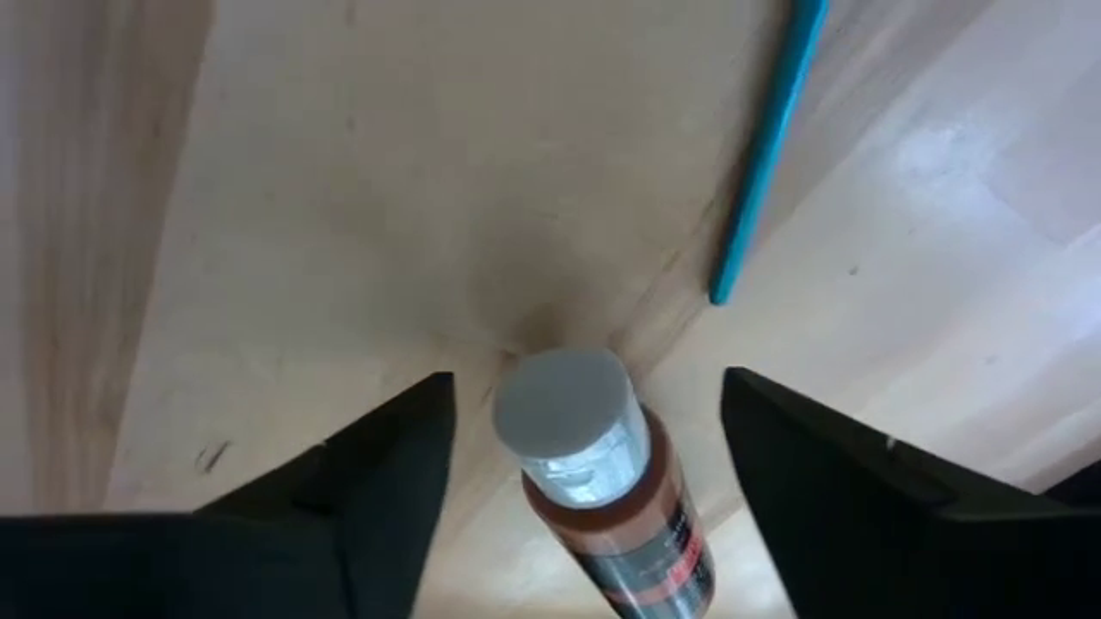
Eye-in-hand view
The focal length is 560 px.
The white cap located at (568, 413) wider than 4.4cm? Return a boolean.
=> False
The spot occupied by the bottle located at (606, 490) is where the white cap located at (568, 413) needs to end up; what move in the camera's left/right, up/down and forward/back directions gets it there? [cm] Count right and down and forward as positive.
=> 0.7, 1.6, 0.6
